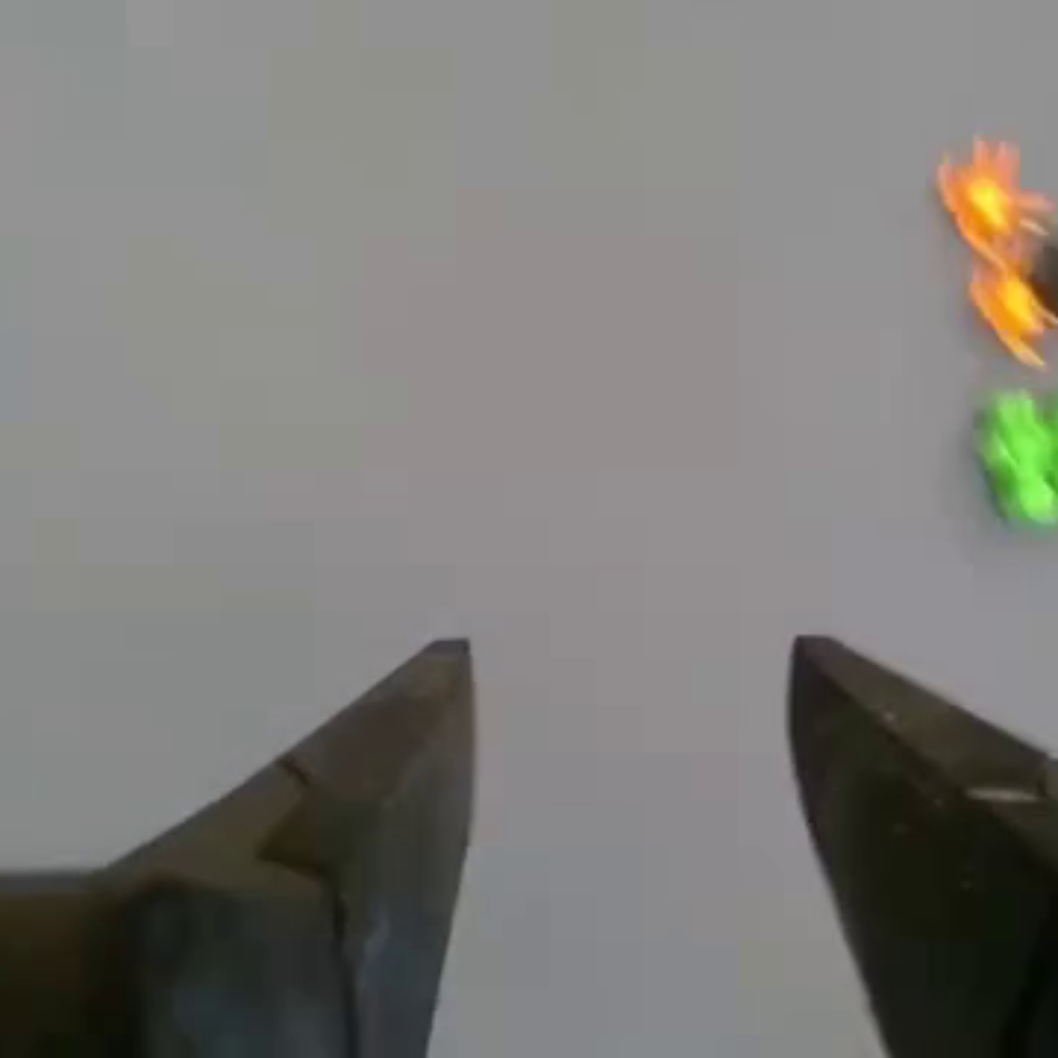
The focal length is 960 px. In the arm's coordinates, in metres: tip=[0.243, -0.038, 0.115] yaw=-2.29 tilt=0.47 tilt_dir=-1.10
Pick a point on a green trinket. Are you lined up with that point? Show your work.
Green trinket: at (1047, 451)
Going straight down, the gripper lands at: (491, 639)
Offset right in the image ≈ 0.159 m
Offset up in the image ≈ 0.052 m
Image right, in the arm's axes = (cos(yaw), sin(yaw)) = (cos(-2.29), sin(-2.29)) = (-0.659, -0.752)
Image up, in the arm's axes = (-sin(yaw), cos(yaw)) = (0.752, -0.659)
Move = offset right × image right + offset up × image up = 0.159 × (-0.659, -0.752) + 0.052 × (0.752, -0.659) = (-0.066, -0.154) m
New position = tip + move = (0.243, -0.038) + (-0.066, -0.154) = (0.177, -0.192) m
Length of the move = √((-0.066)² + (-0.154)²) = 0.168 m
Lined up (within 0.02 m)? 0.168 ≥ 0.02, so no
